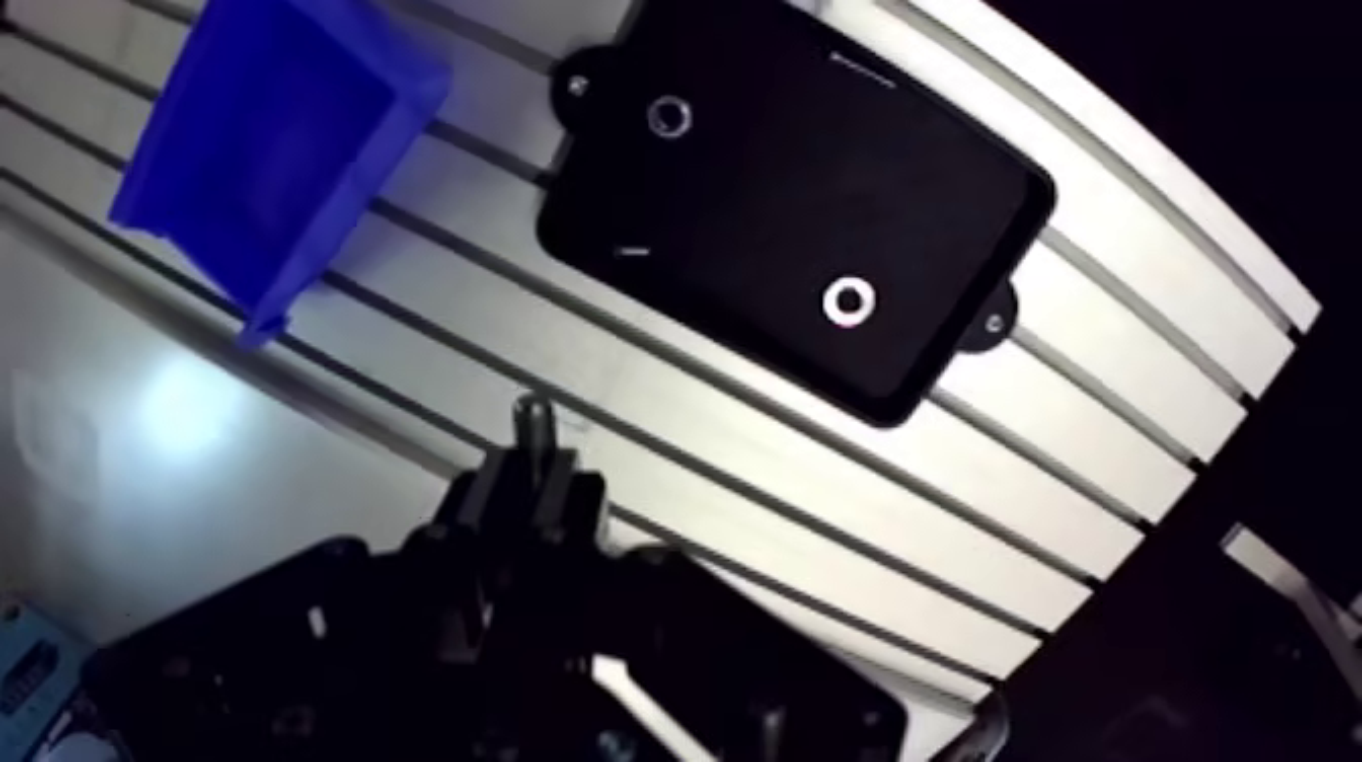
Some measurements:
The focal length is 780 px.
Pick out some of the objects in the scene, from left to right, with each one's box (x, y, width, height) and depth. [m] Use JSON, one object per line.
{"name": "blue plastic bin", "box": [109, 0, 341, 345], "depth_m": 0.343}
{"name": "metal ring", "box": [647, 95, 46, 45], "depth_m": 0.321}

